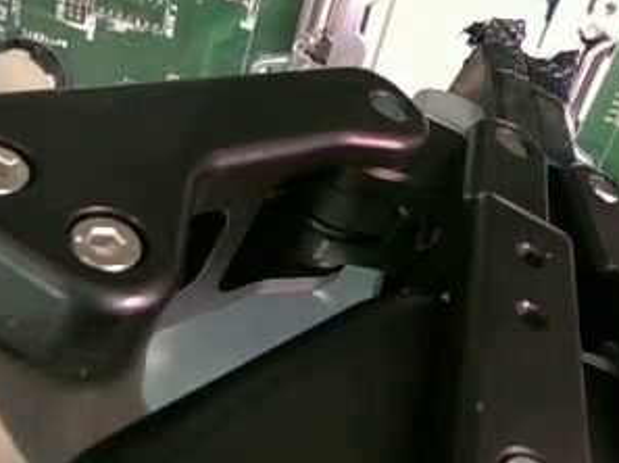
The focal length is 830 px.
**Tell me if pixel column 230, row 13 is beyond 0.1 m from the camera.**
yes

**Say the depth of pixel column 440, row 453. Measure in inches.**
It's about 2.6 in away.

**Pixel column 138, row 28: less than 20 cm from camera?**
no

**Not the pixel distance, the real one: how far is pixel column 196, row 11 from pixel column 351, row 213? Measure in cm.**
roughly 13.9 cm

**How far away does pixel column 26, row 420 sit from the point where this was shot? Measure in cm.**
7.2 cm or so.

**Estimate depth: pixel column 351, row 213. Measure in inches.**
The depth is 4.3 in.

